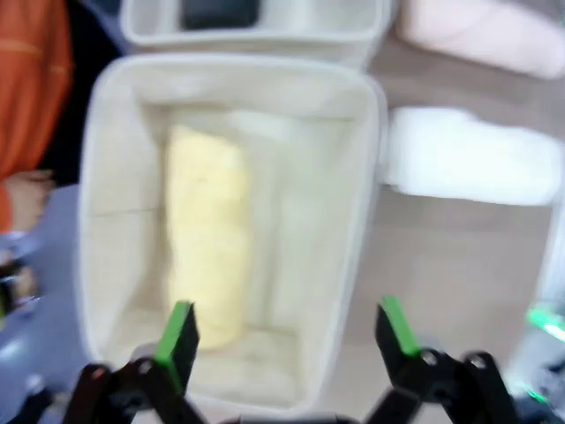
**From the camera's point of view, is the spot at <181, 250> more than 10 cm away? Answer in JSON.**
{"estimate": true}

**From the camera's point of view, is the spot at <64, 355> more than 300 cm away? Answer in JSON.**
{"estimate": false}

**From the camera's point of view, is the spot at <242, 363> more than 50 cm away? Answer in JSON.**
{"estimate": false}

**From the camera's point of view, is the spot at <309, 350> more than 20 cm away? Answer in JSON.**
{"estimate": true}

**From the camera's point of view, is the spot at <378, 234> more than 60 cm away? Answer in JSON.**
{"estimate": false}

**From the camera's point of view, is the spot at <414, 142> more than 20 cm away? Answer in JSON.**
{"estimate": true}

